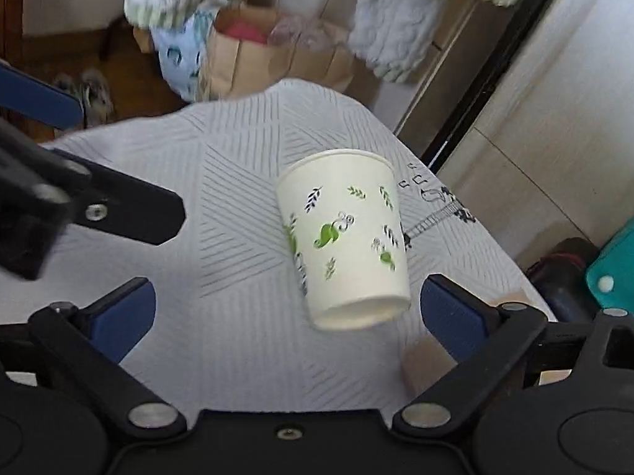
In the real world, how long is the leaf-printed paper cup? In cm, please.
9.8

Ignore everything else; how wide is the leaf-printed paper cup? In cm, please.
5.9

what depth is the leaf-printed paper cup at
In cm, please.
23.0

